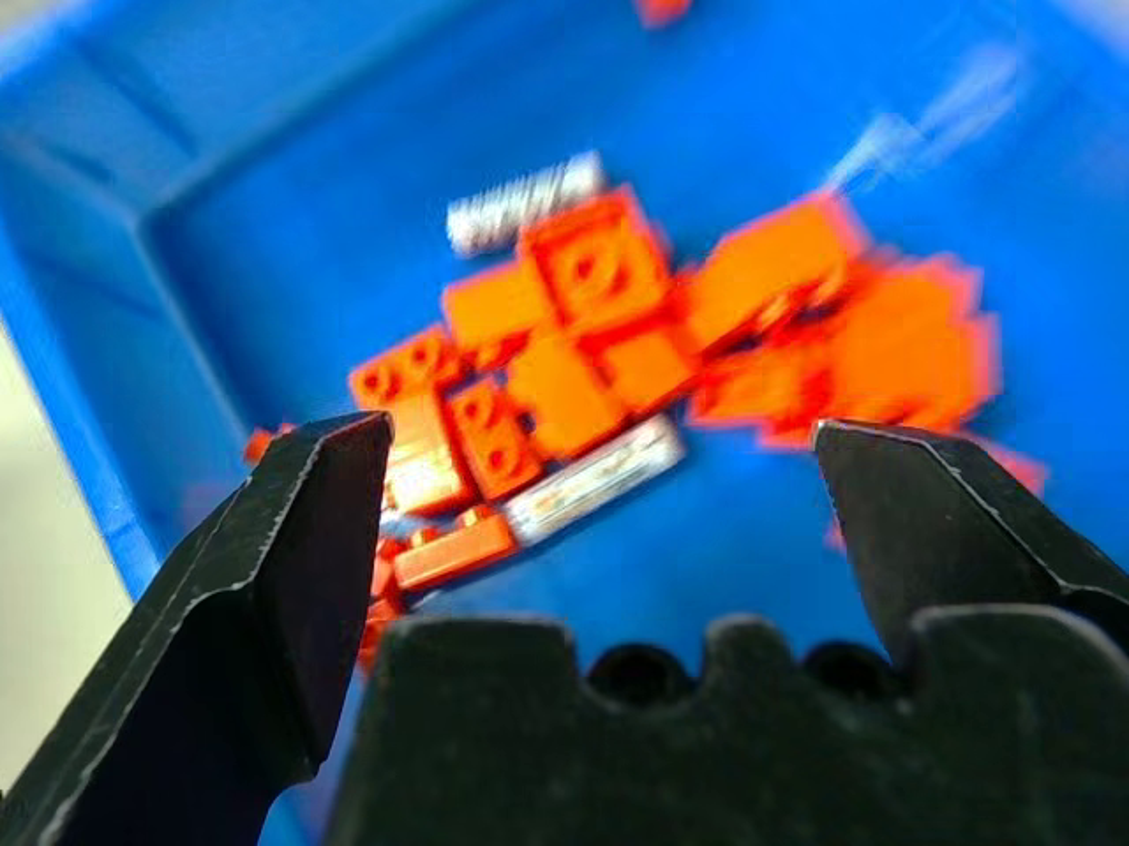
Roughly how long would you say the battery is in cm? Roughly is fine. About 5 cm.
Give me the depth of the battery. Give it in cm. Roughly is fine. About 17 cm.
